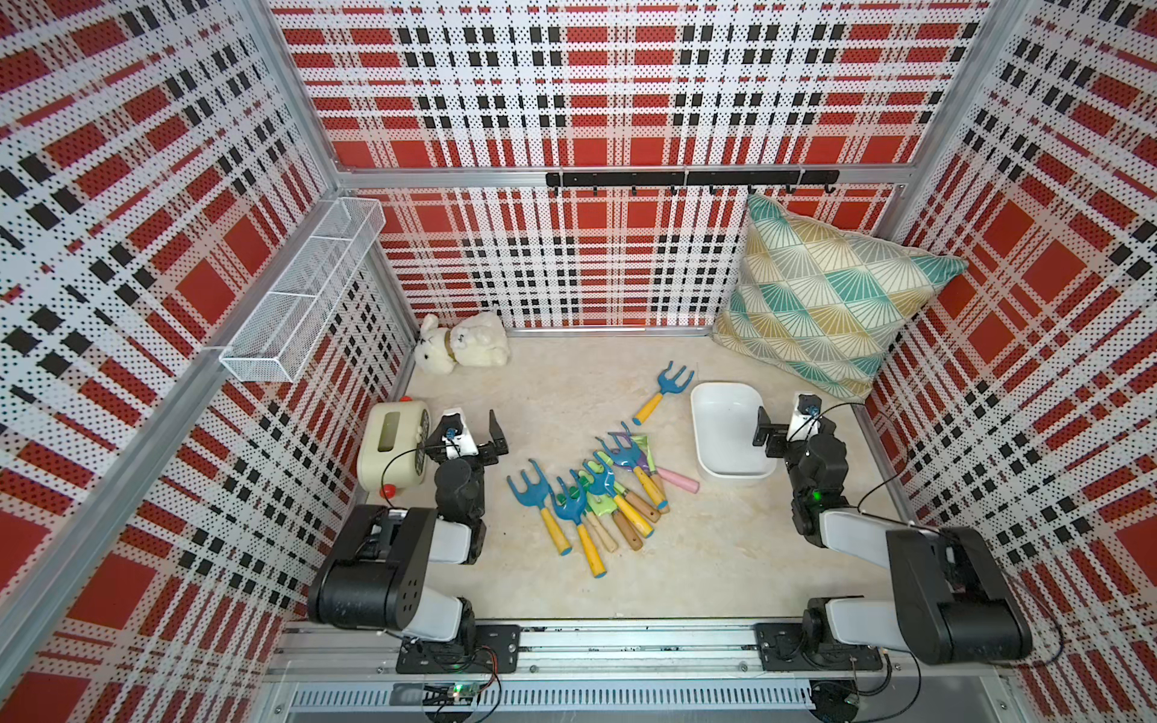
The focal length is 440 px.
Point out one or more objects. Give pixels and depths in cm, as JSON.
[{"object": "teal yellow patterned pillow", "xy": [807, 297], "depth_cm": 94.0}, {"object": "white wire mesh shelf", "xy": [279, 335], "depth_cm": 70.7}, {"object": "white plush bunny toy", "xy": [478, 338], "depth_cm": 106.9}, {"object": "black hook rail", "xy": [794, 179], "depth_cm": 91.1}]
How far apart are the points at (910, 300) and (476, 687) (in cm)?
104.1
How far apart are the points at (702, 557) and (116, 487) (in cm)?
85.2
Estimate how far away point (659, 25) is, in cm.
73.4
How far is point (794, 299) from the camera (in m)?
0.956
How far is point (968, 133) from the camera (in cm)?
81.4
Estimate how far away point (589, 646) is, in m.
0.762
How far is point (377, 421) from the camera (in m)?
0.934
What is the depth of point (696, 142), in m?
0.881
